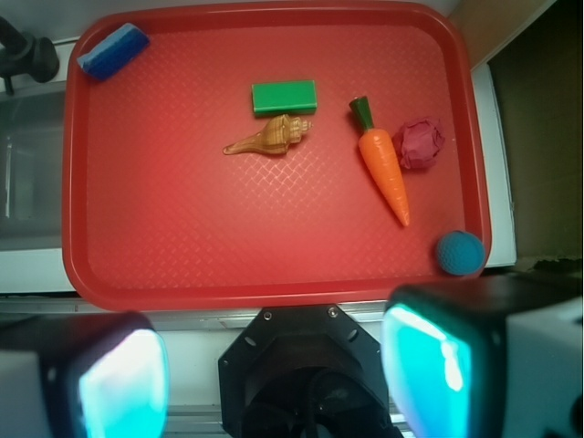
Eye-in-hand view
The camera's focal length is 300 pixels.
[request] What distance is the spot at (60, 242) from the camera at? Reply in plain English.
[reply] 12.6 inches.
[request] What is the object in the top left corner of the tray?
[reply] It is a blue sponge.
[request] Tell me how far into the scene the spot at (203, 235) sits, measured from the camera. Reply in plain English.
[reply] The camera is 12.4 inches from the spot at (203, 235).
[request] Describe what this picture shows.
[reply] A red tray seen from above holds a few small items, including a toy carrot, a seashell, a green block and a blue ball, with parts of a gripper at the bottom of the view.
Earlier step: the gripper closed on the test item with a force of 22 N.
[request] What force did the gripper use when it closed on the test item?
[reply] 22 N
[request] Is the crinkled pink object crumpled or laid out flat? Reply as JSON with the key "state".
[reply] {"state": "crumpled"}
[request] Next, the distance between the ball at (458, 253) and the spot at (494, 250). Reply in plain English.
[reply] It comes to 2.6 inches.
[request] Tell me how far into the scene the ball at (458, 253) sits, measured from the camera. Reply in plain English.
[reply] That's 11.5 inches.
